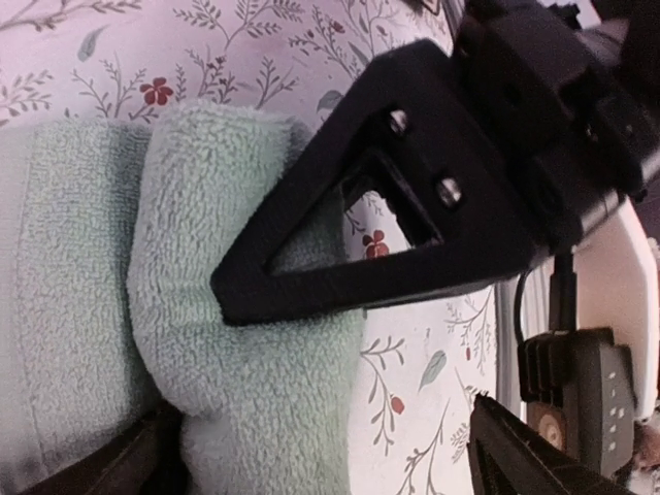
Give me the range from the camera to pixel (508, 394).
0.219m from the camera.
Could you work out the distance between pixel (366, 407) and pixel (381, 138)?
~0.114m
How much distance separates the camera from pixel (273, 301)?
Approximately 0.083m.
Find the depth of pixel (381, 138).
Close to 0.089m.
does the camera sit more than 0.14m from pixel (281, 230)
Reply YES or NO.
NO.
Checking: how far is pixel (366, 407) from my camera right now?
Roughly 0.143m.
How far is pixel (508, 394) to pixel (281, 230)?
approx 0.227m
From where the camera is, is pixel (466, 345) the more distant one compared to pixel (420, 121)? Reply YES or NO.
YES.
